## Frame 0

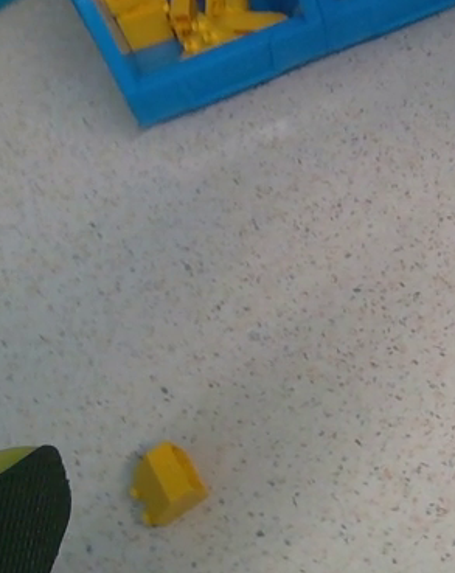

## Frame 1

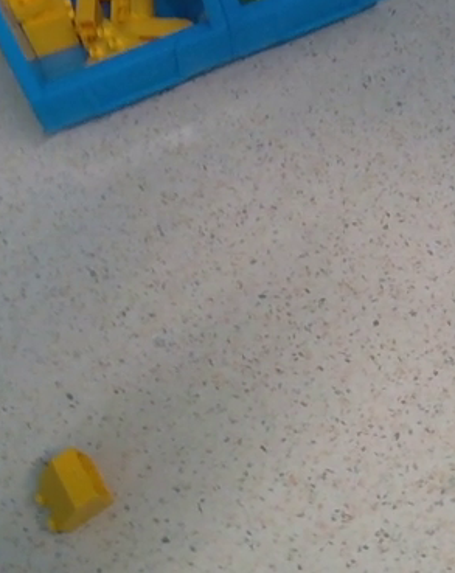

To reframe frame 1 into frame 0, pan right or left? left
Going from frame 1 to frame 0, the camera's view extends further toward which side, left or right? left
